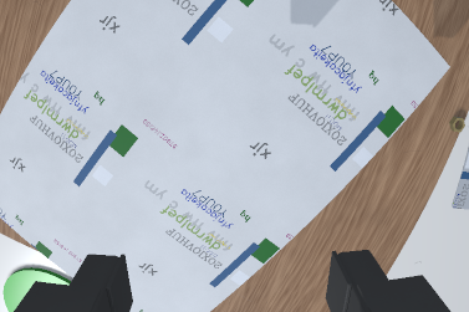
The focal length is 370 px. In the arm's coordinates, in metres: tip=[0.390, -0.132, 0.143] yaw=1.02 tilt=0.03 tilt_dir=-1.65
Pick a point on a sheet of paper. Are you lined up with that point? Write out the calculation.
Sheet of paper: pixel (202, 96)
Spot straight below the gripper: (232, 177)
Offset right in the image ≈ -0.018 m
Offset up in the image ≈ 0.051 m
Image right, in the arm's axes = (cos(yaw), sin(yaw)) = (cos(1.02), sin(1.02)) = (0.523, 0.852)
Image up, in the arm's axes = (-sin(yaw), cos(yaw)) = (-0.852, 0.523)
Move = offset right * image right + offset up * image up = -0.018 * (0.523, 0.852) + 0.051 * (-0.852, 0.523) = (-0.053, 0.011) m
Goal = tip + move = (0.390, -0.132) + (-0.053, 0.011) = (0.337, -0.121) m
Length of the move = sqrt((-0.053)^2 + 0.011^2) = 0.054 m
Lined up (within 0.02 m)? 0.054 >= 0.02, so no
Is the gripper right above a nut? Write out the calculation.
Nut: pixel (453, 124)
Spot straight below the gripper: (232, 177)
Offset right in the image ≈ 0.147 m
Offset up in the image ≈ 0.034 m
Image right, in the arm's axes = (cos(yaw), sin(yaw)) = (cos(1.02), sin(1.02)) = (0.523, 0.852)
Image up, in the arm's axes = (-sin(yaw), cos(yaw)) = (-0.852, 0.523)
Move = offset right * image right + offset up * image up = 0.147 * (0.523, 0.852) + 0.034 * (-0.852, 0.523) = (0.048, 0.143) m
Goal = tip + move = (0.390, -0.132) + (0.048, 0.143) = (0.438, 0.011) m
Length of the move = sqrt(0.048^2 + 0.143^2) = 0.151 m
Lined up (within 0.02 m)? 0.151 >= 0.02, so no
